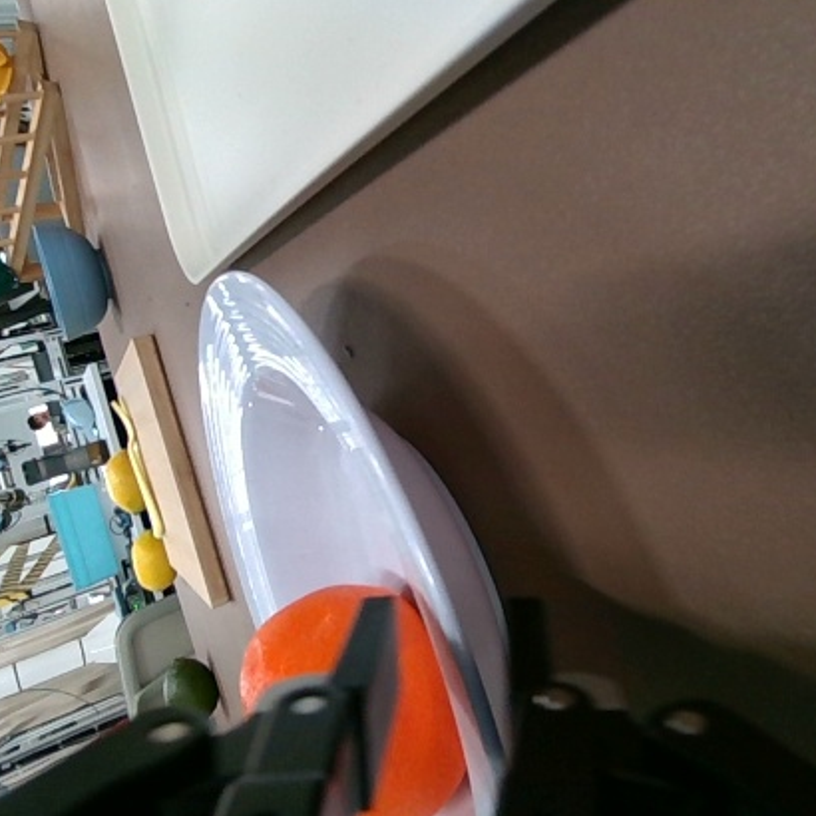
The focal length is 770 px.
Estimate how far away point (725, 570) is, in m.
0.13
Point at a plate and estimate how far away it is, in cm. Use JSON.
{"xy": [329, 498], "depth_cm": 27.3}
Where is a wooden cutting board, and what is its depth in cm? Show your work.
Position in the image: (140, 379)
Opposite edges: (129, 342), (206, 602)
Apparent size = √((206 − 129)² + (602 − 342)²) = 271 px
Actual size ≈ 24.0 cm
Depth = focal length × actual size / apparent size = 770 × 24.0 / 271 = 68.2 cm
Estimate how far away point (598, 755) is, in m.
0.10
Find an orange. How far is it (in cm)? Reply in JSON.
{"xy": [303, 637], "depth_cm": 21.3}
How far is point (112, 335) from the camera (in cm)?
96.9
